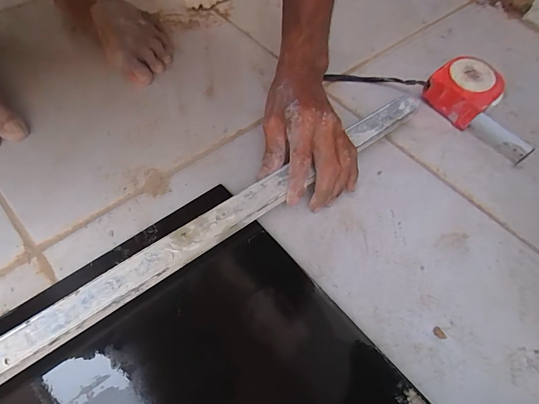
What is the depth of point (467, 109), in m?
0.412
